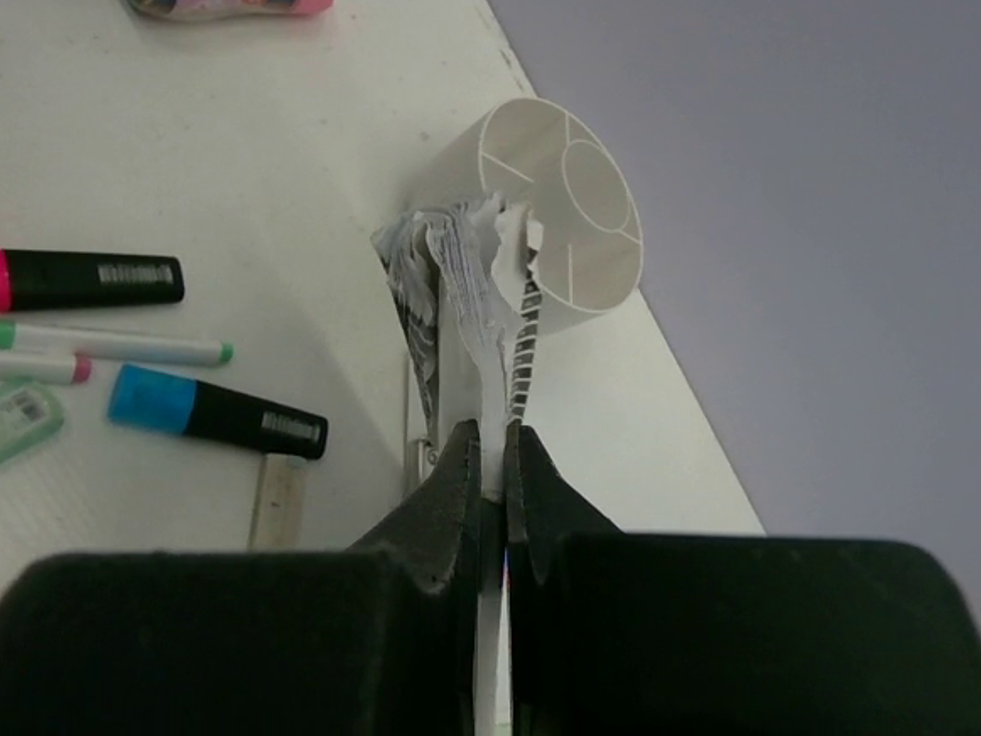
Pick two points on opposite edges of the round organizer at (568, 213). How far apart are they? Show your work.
Real span ≈ 14.9 cm
Opposite edges: (463, 134), (631, 292)
Span in the image = sqrt((631 - 463)^2 + (292 - 134)^2) = 231 px
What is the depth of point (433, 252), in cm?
15.5
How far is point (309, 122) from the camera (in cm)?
42.0
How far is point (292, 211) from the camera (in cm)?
39.3
